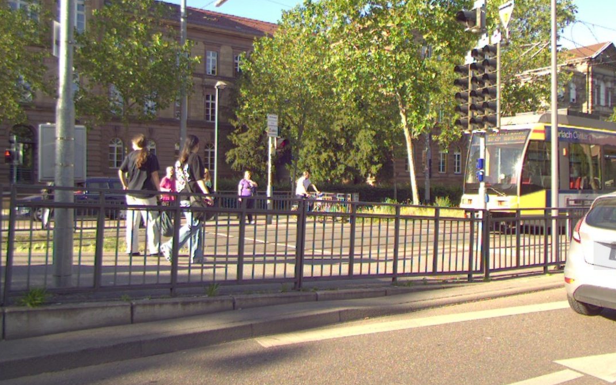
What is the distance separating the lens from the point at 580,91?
231ft

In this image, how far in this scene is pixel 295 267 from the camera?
738 centimetres

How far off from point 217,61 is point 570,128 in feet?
149

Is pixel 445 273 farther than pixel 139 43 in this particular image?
No

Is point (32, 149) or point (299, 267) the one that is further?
point (299, 267)

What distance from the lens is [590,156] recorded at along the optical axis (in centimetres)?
1658

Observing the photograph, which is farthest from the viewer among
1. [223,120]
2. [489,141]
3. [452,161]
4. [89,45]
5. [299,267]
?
[223,120]

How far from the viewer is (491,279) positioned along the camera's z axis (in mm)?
7602

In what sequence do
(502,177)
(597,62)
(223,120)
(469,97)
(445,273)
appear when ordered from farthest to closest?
(597,62), (223,120), (502,177), (469,97), (445,273)

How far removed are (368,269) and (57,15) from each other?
4.70 m

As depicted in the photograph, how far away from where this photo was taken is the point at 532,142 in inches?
737

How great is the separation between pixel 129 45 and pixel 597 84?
6557 centimetres

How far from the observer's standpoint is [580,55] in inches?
2753

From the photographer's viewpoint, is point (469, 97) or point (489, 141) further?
point (489, 141)

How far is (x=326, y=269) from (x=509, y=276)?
8.47 feet

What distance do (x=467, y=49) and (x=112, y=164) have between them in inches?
295

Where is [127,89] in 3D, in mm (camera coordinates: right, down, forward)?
(-8465, -4661, 26351)

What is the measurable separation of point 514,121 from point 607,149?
4.68 metres

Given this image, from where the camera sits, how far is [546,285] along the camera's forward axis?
25.2 ft

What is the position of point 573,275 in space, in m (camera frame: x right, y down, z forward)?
(2.70, 0.81, 5.83)

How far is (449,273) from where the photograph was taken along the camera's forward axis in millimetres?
7908

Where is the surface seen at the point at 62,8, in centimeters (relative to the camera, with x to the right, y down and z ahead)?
(-215, -155, 488)

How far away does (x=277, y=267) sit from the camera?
290 inches
